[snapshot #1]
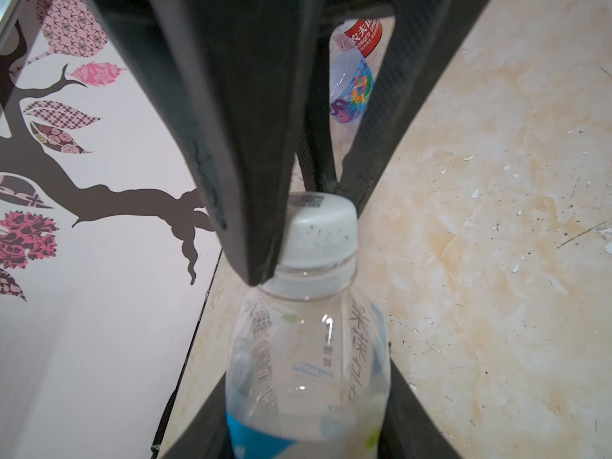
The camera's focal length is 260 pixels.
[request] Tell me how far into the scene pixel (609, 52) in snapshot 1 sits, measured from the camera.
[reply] 8.8 inches.
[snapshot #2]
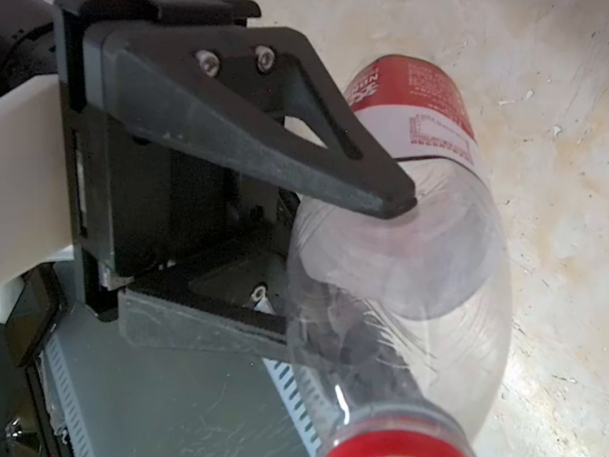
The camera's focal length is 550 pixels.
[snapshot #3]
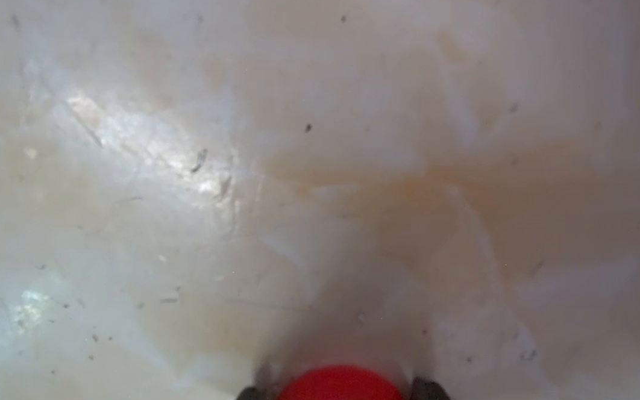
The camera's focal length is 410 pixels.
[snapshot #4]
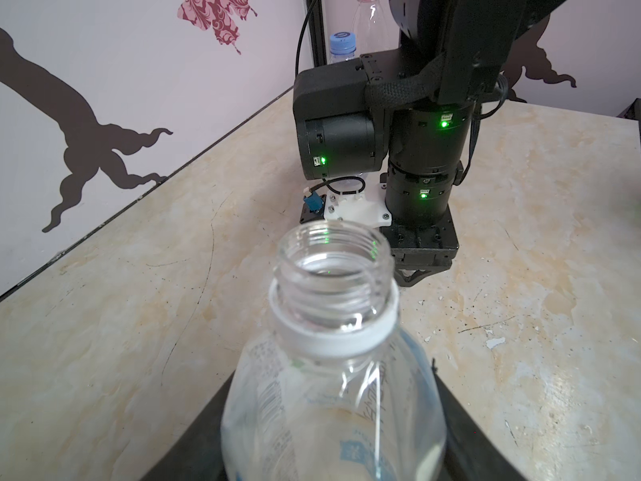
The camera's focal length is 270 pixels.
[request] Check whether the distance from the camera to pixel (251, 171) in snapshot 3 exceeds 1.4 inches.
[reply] Yes.
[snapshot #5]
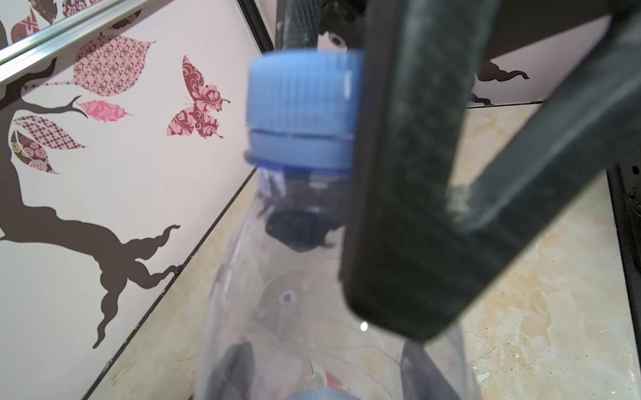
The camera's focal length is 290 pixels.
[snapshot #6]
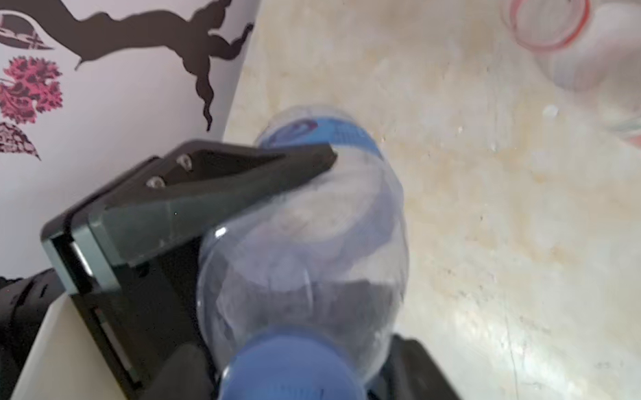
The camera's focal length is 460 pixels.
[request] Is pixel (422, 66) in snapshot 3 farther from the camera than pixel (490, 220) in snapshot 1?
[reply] No.
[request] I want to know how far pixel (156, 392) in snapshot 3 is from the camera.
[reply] 4.0 inches.
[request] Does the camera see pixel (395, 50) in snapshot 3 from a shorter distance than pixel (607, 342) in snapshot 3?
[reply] Yes.
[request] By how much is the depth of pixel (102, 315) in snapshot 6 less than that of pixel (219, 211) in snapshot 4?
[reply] 10.7 inches.
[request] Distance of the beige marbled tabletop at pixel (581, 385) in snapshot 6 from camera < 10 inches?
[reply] No.
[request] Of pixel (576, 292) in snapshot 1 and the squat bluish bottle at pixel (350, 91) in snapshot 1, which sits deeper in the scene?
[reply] The squat bluish bottle at pixel (350, 91) in snapshot 1.
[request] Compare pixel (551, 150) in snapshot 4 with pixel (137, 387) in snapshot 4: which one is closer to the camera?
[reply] Pixel (137, 387) in snapshot 4.
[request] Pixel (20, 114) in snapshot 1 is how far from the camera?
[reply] 15.3 inches.
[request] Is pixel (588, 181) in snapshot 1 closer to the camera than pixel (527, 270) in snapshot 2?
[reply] Yes.
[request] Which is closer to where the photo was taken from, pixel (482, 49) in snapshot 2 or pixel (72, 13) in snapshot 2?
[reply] Pixel (72, 13) in snapshot 2.
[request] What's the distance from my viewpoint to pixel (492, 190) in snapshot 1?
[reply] 10.2 inches.
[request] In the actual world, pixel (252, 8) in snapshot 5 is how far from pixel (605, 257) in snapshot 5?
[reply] 33.9 inches.
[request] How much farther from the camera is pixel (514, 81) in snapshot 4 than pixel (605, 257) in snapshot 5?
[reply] 8.9 inches.
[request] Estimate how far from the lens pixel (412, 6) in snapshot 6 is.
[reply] 18.9 inches.
